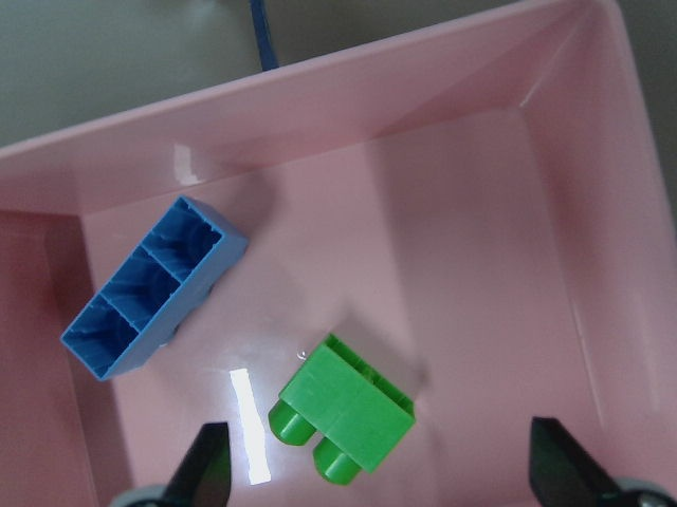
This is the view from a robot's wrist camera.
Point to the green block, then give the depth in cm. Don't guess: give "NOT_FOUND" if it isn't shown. (346, 411), 26.1 centimeters
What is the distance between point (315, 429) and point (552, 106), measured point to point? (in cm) 21.4
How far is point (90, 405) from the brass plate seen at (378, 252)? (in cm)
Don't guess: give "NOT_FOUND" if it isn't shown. NOT_FOUND
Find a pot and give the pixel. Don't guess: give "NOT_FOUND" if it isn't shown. NOT_FOUND
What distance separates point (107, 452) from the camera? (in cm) 30.7
